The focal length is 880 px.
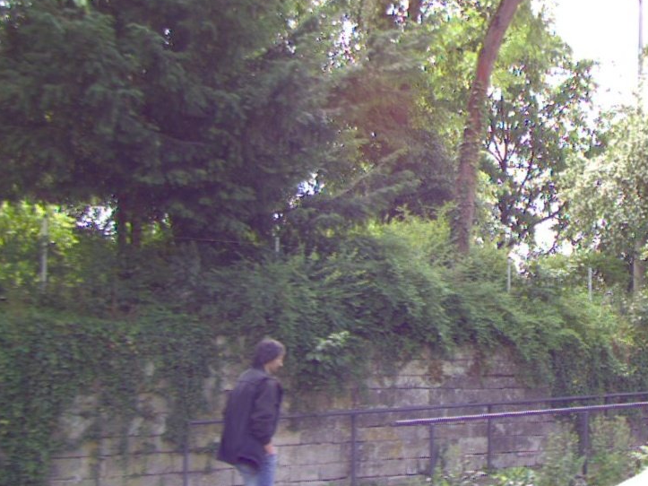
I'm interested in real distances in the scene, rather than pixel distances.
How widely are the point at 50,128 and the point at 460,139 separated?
5.69m

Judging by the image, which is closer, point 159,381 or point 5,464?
point 5,464

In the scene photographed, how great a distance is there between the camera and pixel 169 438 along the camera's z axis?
8.98 meters

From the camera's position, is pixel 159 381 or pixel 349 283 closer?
pixel 159 381

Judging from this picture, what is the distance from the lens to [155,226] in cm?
1174

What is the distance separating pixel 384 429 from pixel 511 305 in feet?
8.15

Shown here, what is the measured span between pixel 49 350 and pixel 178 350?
1239mm

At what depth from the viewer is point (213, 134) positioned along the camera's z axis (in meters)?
8.86

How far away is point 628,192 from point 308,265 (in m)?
6.55

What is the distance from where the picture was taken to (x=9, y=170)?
1009 cm

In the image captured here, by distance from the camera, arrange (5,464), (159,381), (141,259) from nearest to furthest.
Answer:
(5,464)
(159,381)
(141,259)

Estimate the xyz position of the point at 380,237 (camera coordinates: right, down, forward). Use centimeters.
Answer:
(70, -7, 1077)

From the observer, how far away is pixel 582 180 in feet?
47.3

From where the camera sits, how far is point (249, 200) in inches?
419

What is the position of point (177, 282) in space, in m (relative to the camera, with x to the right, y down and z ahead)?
(-1.55, 0.42, 9.70)

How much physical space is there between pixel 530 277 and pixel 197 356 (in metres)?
5.09

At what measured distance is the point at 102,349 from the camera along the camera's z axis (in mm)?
8793

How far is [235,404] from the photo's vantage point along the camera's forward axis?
584 centimetres

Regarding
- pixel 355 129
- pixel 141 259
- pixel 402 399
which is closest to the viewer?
pixel 141 259

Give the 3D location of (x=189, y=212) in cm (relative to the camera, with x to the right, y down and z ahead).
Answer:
(-159, -34, 1097)

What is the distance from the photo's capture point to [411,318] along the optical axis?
1049cm

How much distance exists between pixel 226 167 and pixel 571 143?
7815mm

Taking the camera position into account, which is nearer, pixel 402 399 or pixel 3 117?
pixel 3 117
